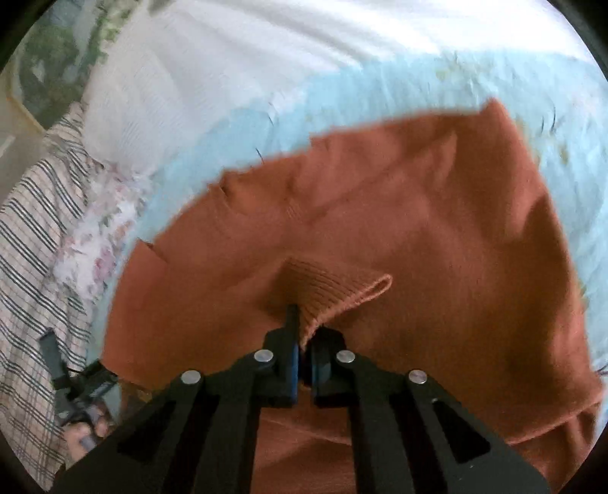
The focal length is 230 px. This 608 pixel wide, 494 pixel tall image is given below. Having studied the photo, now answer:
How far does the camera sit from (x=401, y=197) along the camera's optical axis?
0.137 m

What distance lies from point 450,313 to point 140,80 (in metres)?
0.543

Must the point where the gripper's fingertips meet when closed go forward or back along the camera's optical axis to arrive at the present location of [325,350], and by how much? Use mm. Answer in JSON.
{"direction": "back", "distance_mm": 47}

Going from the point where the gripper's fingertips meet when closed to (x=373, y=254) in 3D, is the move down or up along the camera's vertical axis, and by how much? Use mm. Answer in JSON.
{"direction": "up", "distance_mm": 34}

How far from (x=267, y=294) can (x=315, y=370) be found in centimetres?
7.6

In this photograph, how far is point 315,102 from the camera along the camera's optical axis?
24.8 centimetres

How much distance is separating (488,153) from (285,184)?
163 mm

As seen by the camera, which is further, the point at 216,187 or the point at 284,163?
the point at 216,187

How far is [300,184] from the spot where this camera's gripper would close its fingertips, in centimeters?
11.0

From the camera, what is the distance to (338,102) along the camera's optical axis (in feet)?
0.748

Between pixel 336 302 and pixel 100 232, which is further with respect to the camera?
pixel 100 232

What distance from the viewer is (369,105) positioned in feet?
0.655

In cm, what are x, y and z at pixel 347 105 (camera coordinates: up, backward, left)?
(16.0, -21.8, -5.1)

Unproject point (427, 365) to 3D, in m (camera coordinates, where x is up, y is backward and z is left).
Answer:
(-0.055, -0.092, -0.061)

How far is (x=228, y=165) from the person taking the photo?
0.965 ft

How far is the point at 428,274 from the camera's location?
0.359 feet

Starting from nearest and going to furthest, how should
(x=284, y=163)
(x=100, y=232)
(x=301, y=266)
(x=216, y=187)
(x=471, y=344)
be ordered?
1. (x=471, y=344)
2. (x=301, y=266)
3. (x=284, y=163)
4. (x=216, y=187)
5. (x=100, y=232)

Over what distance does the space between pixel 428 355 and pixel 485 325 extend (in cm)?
3.2

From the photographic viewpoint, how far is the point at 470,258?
0.318ft

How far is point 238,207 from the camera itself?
0.232m

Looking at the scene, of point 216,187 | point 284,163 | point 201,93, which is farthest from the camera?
point 201,93

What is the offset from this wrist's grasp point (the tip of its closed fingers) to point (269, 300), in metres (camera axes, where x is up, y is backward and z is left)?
(0.006, -0.012, 0.020)

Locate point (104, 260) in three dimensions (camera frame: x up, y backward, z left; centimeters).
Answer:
(-2.5, -45.9, 52.2)

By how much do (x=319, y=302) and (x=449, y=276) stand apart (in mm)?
68

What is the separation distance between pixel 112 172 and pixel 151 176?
20.1 cm

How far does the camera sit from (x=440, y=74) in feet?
0.521

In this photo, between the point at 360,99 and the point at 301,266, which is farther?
the point at 360,99
